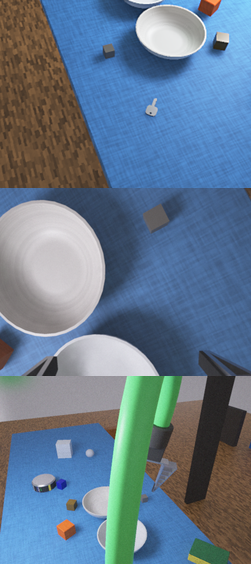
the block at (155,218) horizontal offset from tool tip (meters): right: 0.040
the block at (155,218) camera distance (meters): 0.189
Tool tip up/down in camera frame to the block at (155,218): up
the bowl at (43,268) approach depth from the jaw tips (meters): 0.150
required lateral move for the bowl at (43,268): left
